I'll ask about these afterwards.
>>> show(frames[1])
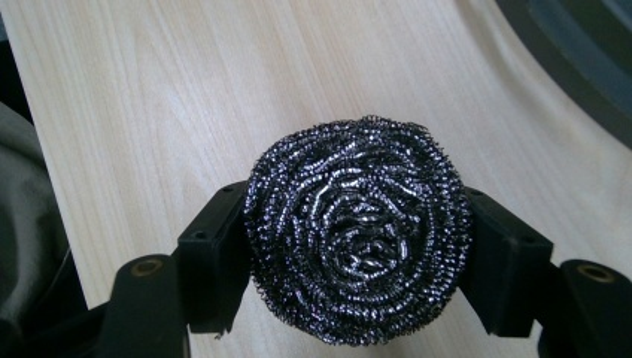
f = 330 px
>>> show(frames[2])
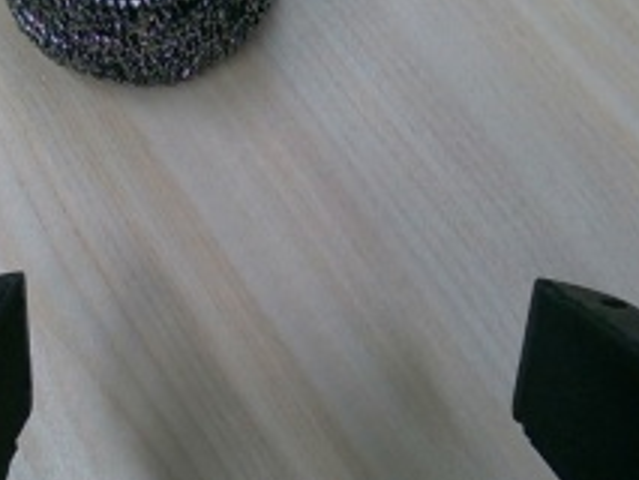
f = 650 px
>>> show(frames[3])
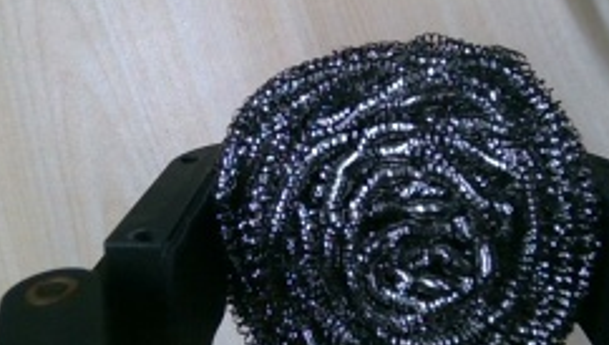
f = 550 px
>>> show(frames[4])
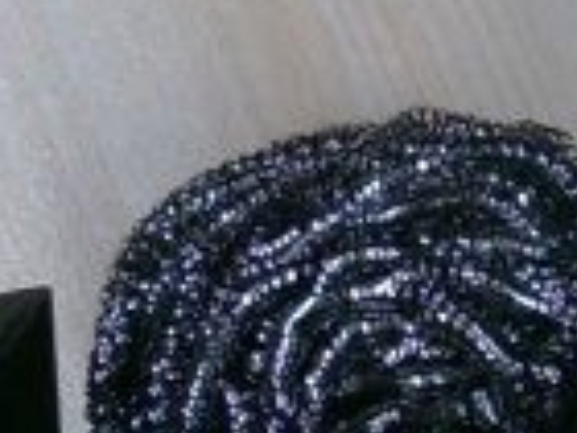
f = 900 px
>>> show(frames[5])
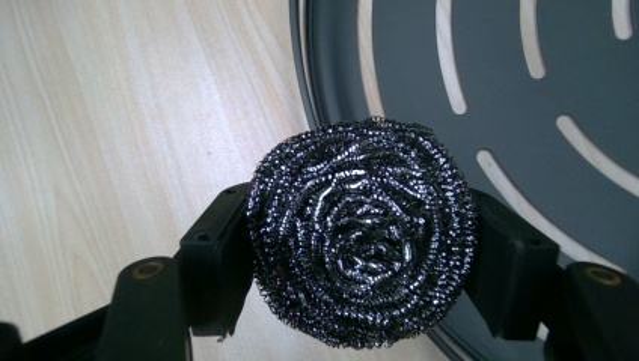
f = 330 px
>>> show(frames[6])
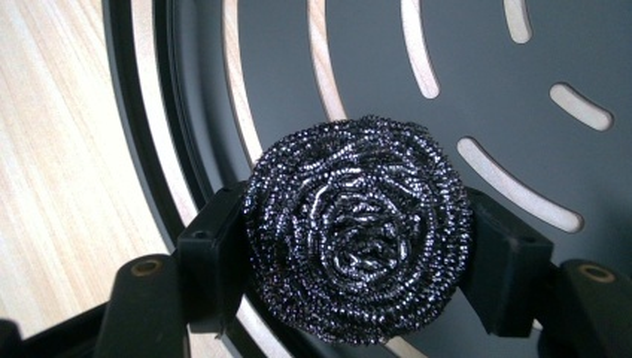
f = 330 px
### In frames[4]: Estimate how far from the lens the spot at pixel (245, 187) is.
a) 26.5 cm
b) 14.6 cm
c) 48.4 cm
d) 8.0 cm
d

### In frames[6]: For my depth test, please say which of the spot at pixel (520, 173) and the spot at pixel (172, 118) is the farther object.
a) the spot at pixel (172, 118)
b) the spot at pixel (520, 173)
a

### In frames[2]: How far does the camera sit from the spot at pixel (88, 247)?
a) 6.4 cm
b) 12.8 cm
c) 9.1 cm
b

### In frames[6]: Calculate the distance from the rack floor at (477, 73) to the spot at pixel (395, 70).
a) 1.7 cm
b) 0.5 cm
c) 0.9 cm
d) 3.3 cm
d

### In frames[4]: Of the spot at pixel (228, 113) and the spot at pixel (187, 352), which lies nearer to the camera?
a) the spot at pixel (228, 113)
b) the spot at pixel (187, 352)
b

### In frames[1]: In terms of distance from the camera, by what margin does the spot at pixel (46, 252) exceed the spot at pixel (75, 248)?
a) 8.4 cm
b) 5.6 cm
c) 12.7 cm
a

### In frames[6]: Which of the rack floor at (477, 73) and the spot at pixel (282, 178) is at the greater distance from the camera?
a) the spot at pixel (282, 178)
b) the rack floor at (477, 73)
b

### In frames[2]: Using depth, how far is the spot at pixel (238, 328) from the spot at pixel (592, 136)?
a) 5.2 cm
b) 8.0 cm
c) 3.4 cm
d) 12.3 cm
b

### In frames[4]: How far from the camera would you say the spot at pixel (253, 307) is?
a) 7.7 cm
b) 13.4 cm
a

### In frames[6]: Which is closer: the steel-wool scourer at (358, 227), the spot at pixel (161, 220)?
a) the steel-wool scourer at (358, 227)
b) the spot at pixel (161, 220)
a

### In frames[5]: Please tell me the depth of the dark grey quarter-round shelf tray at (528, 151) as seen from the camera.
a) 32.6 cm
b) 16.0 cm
b

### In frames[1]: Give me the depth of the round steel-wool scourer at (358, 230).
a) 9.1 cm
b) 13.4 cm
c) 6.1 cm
c

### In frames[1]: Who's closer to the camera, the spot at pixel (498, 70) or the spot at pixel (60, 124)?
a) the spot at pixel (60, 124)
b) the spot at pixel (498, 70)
b

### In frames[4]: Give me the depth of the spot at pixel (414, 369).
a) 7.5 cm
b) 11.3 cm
a

